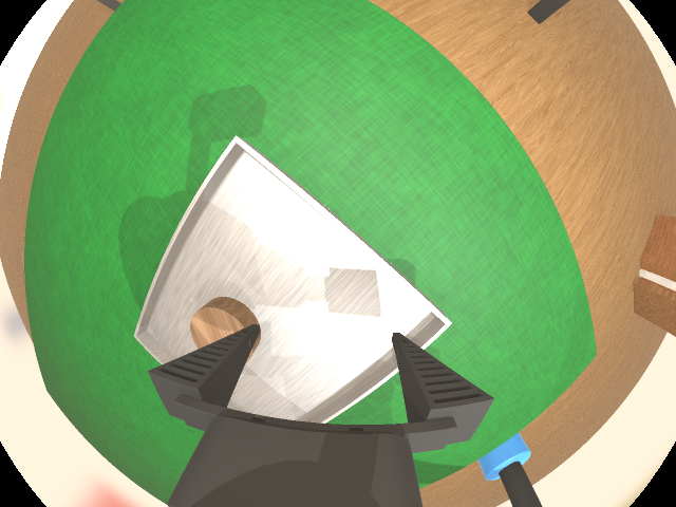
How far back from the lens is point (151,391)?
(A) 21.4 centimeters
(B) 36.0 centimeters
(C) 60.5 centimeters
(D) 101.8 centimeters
A
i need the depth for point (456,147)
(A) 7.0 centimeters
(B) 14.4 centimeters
B
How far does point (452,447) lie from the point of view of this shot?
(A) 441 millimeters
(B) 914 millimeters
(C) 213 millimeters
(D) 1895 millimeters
C
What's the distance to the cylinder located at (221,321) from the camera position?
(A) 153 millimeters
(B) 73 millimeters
A
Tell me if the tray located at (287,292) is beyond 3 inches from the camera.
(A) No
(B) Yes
B
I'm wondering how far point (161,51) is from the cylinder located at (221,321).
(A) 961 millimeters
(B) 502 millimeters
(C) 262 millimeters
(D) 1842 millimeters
C
